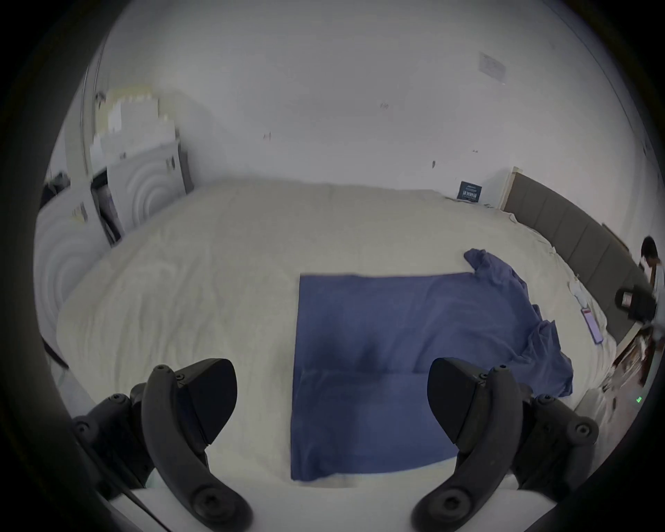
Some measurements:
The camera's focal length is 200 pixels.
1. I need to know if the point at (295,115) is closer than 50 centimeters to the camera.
no
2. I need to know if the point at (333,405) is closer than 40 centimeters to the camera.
yes
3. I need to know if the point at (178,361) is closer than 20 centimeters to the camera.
no
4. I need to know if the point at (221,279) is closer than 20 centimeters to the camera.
no
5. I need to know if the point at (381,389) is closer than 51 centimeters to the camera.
yes
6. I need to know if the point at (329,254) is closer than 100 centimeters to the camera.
yes
